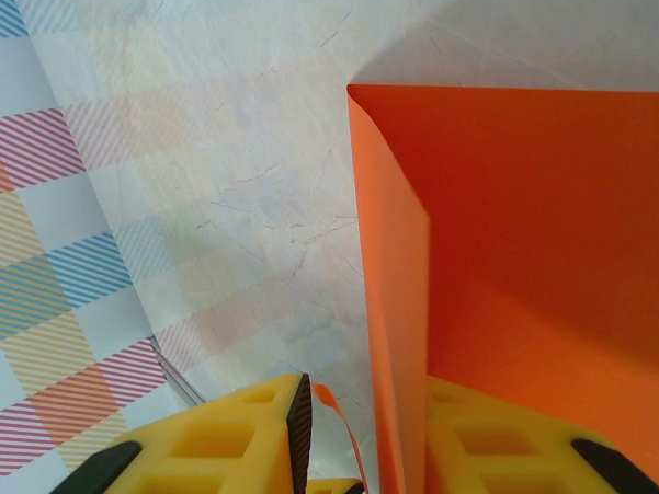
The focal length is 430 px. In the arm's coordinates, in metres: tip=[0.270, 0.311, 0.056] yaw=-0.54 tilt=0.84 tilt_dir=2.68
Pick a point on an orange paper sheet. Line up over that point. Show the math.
Orange paper sheet: at (530, 217)
Going straight down, the gripper lands at: (459, 315)
Offset right in the image ≈ 0.012 m
Offset up in the image ≈ 0.033 m
Image right, in the arm's axes = (cos(yaw), sin(yaw)) = (cos(-0.54), sin(-0.54)) = (0.858, -0.514)
Image up, in the arm's axes = (-sin(yaw), cos(yaw)) = (0.514, 0.858)
Move = offset right × image right + offset up × image up = 0.012 × (0.858, -0.514) + 0.033 × (0.514, 0.858) = (0.027, 0.022) m
New position = tip + move = (0.270, 0.311) + (0.027, 0.022) = (0.297, 0.333) m
Length of the move = √(0.027² + 0.022²) = 0.035 m
Lined up before the move (within 0.02 m)? 0.035 ≥ 0.02, so no
